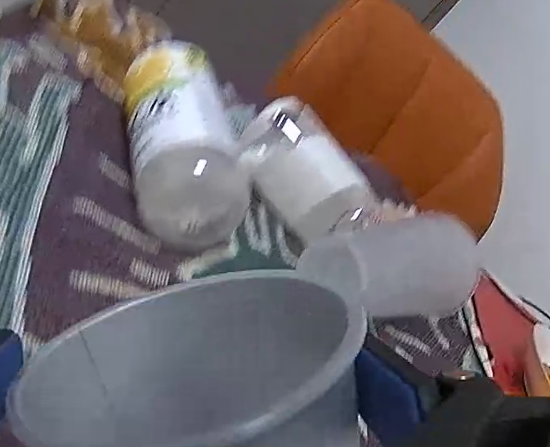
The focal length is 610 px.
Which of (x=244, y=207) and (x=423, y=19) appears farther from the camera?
(x=423, y=19)

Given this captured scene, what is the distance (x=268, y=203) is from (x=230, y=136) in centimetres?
11.3

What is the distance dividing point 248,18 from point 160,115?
60.60 inches

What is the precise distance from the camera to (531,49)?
144.0 centimetres

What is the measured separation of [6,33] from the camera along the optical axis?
1.192 ft

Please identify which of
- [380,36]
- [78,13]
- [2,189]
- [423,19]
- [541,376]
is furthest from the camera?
[423,19]

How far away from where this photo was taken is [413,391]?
0.12m

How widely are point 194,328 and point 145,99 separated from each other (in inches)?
8.74

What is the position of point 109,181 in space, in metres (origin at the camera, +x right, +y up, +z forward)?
(-0.093, 0.024, 0.337)

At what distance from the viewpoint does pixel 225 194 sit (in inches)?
12.99

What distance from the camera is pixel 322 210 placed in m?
0.43

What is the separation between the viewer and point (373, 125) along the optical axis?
0.95 metres

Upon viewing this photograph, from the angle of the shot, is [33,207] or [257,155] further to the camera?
[257,155]

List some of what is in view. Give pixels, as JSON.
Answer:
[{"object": "frosted plastic cup", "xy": [194, 377]}]

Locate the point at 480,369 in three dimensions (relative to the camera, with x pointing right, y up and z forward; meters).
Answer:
(0.182, -0.127, 0.500)

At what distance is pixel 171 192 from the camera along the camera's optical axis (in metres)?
0.32

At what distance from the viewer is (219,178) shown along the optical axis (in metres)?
0.33

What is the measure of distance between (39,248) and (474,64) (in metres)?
1.57
